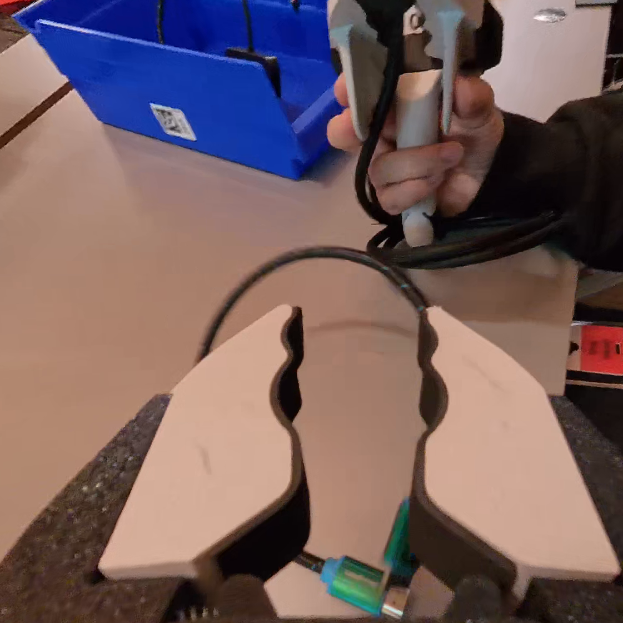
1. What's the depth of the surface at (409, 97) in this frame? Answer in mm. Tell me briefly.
The depth of the surface at (409, 97) is 259 mm.
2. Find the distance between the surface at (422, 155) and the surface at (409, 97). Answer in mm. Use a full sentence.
The distance of the surface at (422, 155) from the surface at (409, 97) is about 31 mm.
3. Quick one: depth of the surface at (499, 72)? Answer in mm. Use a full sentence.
From the viewpoint of this photo, the surface at (499, 72) is 462 mm away.
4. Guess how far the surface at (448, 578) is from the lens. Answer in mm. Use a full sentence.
The range from the camera to the surface at (448, 578) is 69 mm.
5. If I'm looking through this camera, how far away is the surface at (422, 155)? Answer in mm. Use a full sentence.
The picture puts the surface at (422, 155) at a depth of 261 mm.
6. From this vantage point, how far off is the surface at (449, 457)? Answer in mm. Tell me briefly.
The depth of the surface at (449, 457) is 73 mm.
